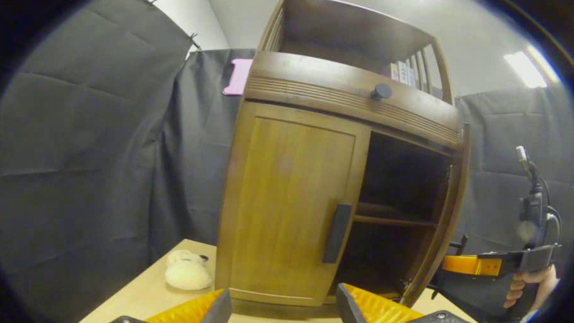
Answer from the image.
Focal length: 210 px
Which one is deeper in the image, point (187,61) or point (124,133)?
point (187,61)
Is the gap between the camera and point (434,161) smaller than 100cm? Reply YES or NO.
YES
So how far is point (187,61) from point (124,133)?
approx. 78.4cm
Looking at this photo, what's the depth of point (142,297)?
approx. 36.6cm
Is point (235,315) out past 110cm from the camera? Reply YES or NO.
NO
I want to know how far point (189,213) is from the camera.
approx. 114.6cm
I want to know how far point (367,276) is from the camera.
approx. 62.2cm
